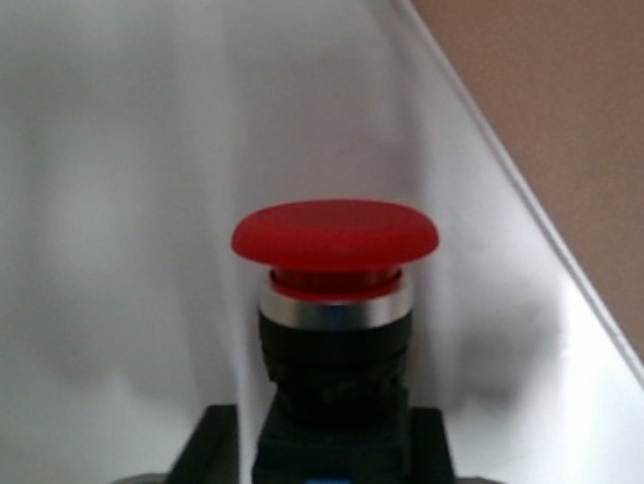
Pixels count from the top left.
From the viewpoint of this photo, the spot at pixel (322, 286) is 123 mm away.
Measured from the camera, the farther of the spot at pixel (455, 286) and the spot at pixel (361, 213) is the spot at pixel (455, 286).
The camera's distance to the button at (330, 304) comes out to 120 mm.
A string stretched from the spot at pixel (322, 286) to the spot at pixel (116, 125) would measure 69 mm.
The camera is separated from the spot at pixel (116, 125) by 160 mm.
